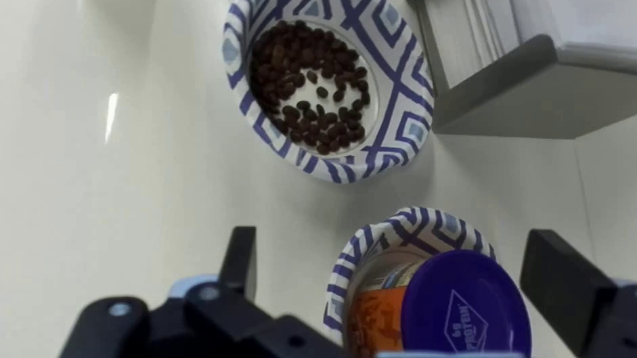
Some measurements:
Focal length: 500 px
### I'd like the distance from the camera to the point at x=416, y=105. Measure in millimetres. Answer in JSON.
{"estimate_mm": 346}

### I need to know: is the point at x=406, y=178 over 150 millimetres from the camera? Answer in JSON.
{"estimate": true}

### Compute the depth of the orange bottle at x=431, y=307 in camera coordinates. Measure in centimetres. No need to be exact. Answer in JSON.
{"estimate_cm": 24}

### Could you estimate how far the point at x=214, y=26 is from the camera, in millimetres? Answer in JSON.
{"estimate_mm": 324}

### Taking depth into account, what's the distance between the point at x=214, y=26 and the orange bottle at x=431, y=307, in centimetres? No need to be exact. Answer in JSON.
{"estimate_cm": 22}

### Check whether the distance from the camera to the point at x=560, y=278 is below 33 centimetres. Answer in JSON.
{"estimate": true}

